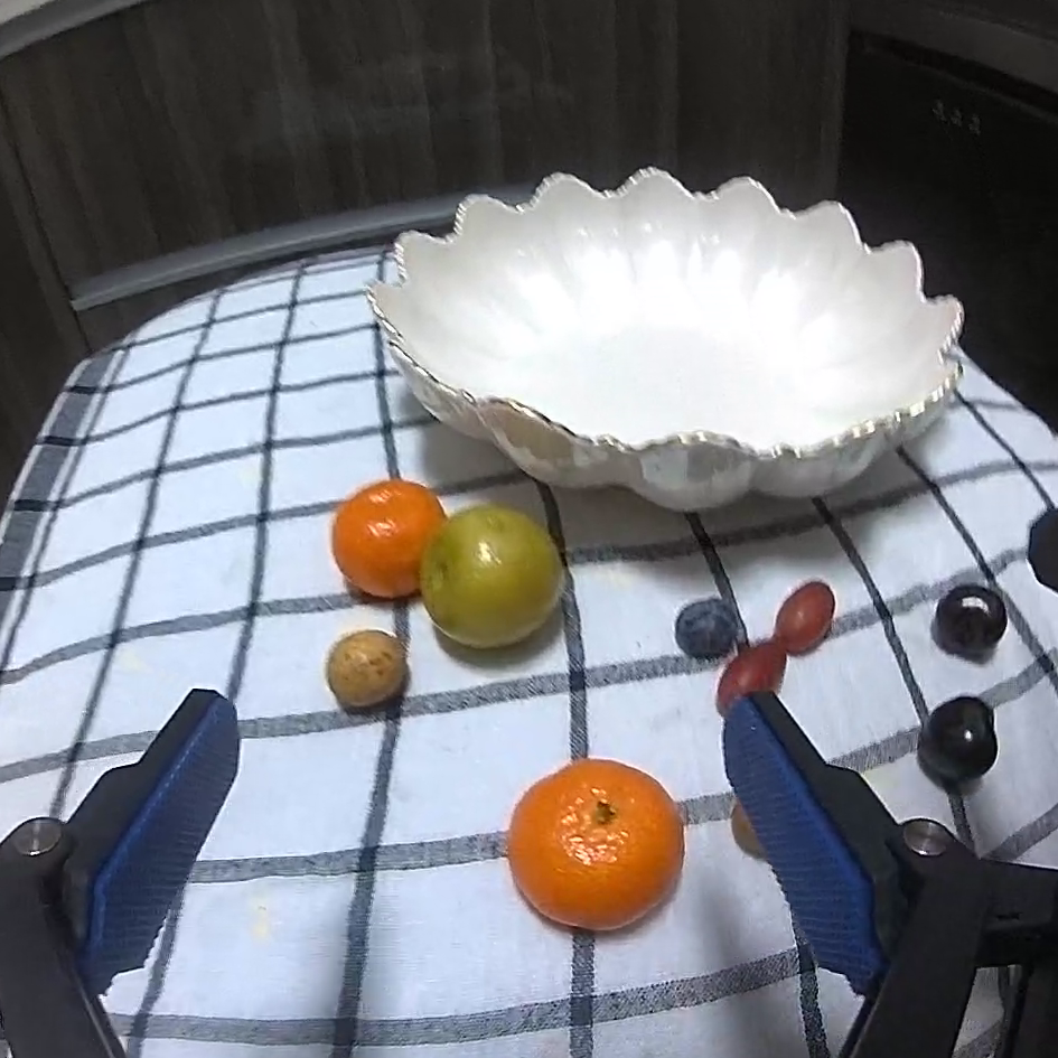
(1) If the aim is to nudge the small tan round fruit at pixel column 366, row 666 so it ends up nearer the blueberry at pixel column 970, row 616, should the gripper contact the small tan round fruit at pixel column 366, row 666 on its right or left side from the camera's perspective?
Solution: left
(2) Suppose the lens faces south horizontally: is the blueberry more to the east or west of the image centre?
Solution: west
(3) Which would be easier to squeeze onto a nearly full shelf, the small tan round fruit at pixel column 366, row 666 or the green fruit at pixel column 490, row 570?
Solution: the small tan round fruit
(4) The small tan round fruit at pixel column 366, row 666 would end up on which side, left or right, if the picture were turned through 180°?
Solution: right
